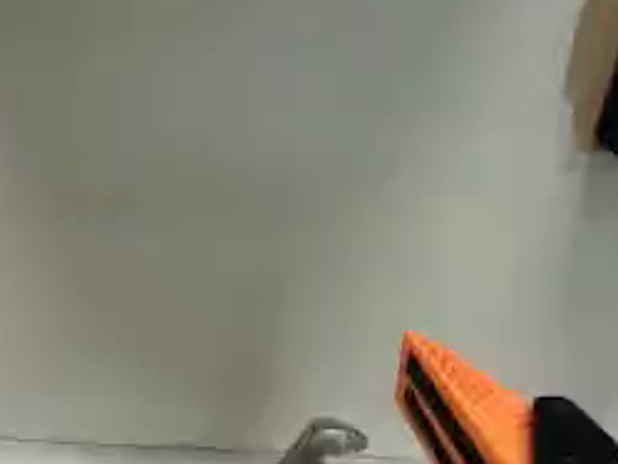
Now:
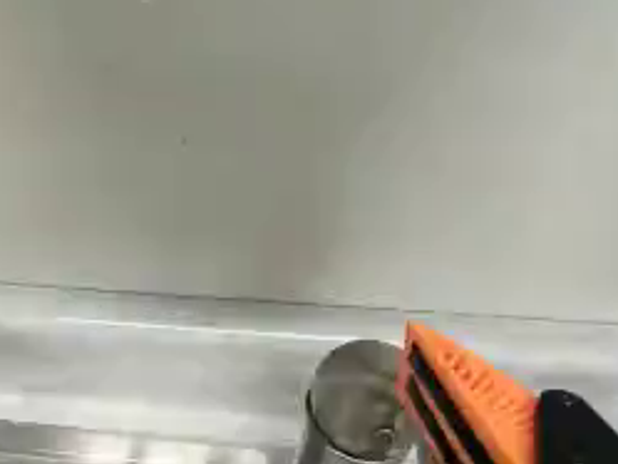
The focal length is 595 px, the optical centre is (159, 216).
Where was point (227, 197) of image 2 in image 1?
[181, 357]
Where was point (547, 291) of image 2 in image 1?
hidden
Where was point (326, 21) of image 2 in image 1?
[243, 225]
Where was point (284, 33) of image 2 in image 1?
[214, 233]
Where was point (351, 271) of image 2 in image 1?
[291, 421]
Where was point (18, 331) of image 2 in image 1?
out of view
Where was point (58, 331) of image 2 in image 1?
out of view
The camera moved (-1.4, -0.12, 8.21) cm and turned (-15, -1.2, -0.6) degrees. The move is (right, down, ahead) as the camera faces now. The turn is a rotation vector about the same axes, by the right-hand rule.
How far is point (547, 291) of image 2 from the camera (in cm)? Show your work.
Match in image 1: hidden, so can't triangulate
Depth by eye ≈ 35.0 cm
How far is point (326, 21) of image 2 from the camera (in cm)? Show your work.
Match in image 1: (243, 225)
Lens distortion: small
Corrected for the turn = (243, 225) rotated by (15, 1.2, 0.6) degrees = (259, 67)
Parallax in x = 259 − 326 = -67 px
Pixels from centre = 259 − 159 = 100 px
Depth = (focal length × move right − pixels from centre × move ahead) / parallax = (595 × (-1.4) − 100 × 8.21) / (-67) = (-833 − 821) / (-67) = -1654 / (-67) = 24.7 cm
